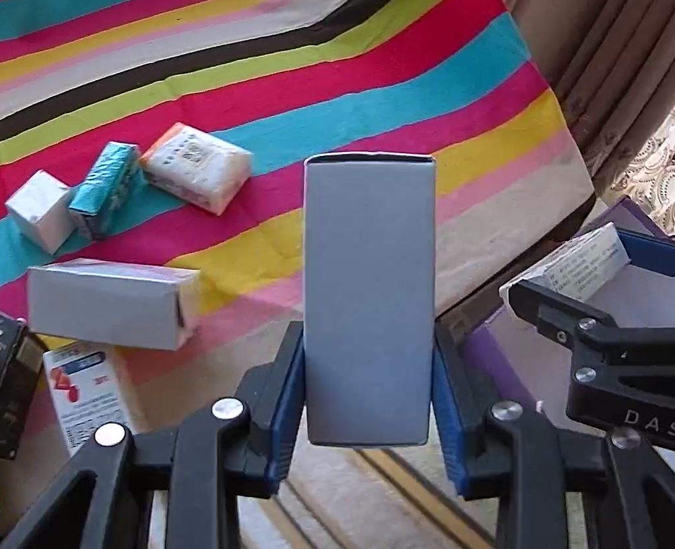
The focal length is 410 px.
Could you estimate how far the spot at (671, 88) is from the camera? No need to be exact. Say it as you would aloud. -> Sixty-two centimetres.
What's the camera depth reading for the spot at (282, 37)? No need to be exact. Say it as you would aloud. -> Forty-three centimetres.
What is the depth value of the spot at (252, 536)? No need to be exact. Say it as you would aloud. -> Nineteen centimetres.
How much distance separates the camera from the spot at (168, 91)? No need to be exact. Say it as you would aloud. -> Thirty-five centimetres.
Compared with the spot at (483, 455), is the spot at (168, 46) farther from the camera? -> Yes.
